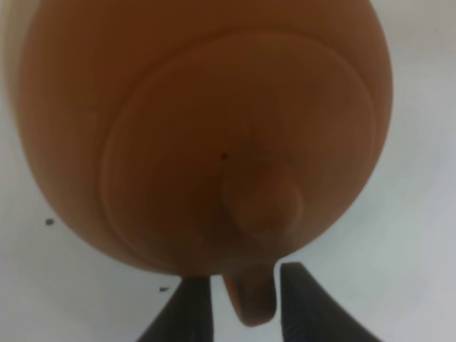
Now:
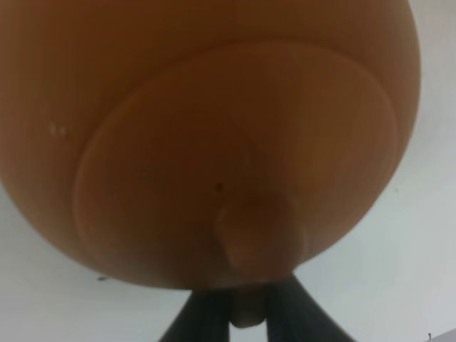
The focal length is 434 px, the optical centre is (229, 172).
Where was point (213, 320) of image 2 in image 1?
on the gripper
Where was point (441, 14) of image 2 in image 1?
out of view
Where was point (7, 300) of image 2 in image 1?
[84, 331]
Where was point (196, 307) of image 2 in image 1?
on the gripper
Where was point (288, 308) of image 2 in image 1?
on the gripper
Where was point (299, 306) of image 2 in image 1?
on the gripper
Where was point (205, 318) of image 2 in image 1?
on the gripper
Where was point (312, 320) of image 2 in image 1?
on the gripper
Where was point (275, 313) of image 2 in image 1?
on the gripper
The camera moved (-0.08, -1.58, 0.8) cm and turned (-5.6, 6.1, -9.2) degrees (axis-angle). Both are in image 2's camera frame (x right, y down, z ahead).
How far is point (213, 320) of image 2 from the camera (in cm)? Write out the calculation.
Same point in image 1: it moves with the camera, so can't triangulate
Depth by eye ≈ 8.7 cm
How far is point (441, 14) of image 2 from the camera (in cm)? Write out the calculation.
Same point in image 1: out of view, so can't triangulate
Depth by eye ≈ 16.1 cm
